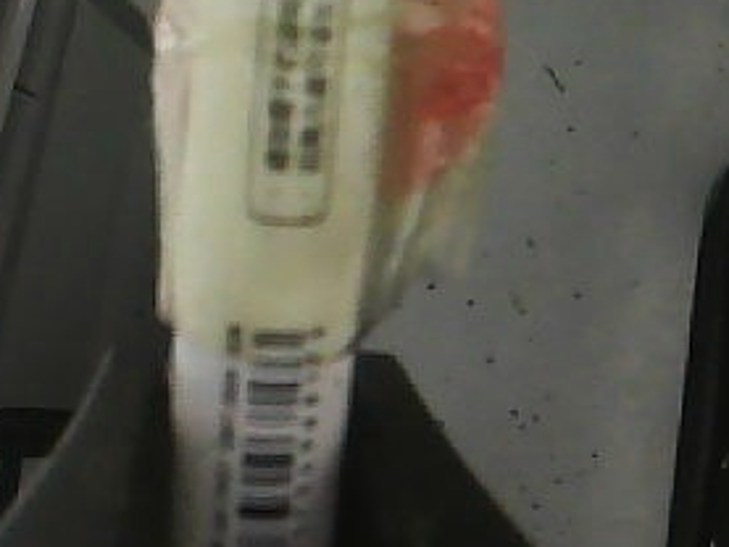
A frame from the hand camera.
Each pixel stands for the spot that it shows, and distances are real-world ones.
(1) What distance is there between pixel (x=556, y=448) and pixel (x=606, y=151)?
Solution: about 9.1in
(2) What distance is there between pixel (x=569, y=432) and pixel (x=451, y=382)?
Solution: about 3.7in
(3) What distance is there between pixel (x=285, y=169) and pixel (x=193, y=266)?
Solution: about 0.4in
